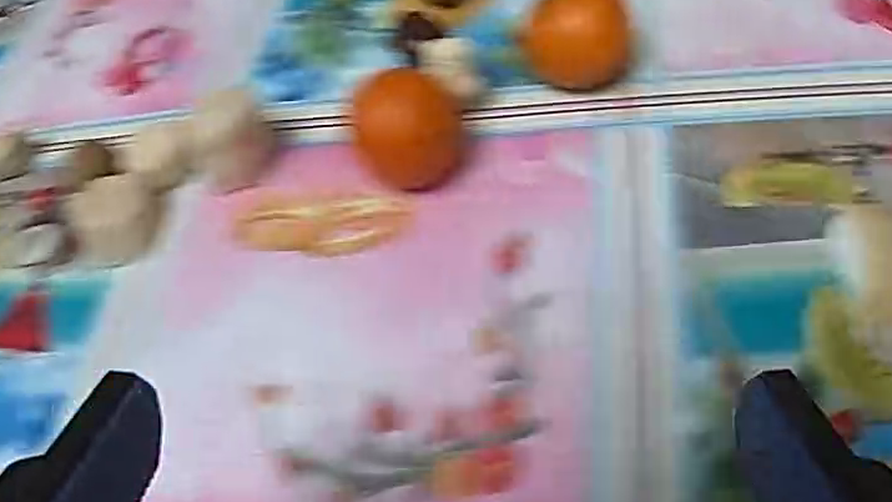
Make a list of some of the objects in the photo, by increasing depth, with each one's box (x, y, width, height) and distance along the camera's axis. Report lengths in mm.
orange fruit: [351, 67, 113, 124]; 202 mm
beige mushroom: [65, 175, 97, 91]; 216 mm
beige mushroom: [190, 87, 87, 104]; 220 mm
brown nut: [65, 140, 52, 47]; 233 mm
brown nut: [392, 11, 53, 55]; 247 mm

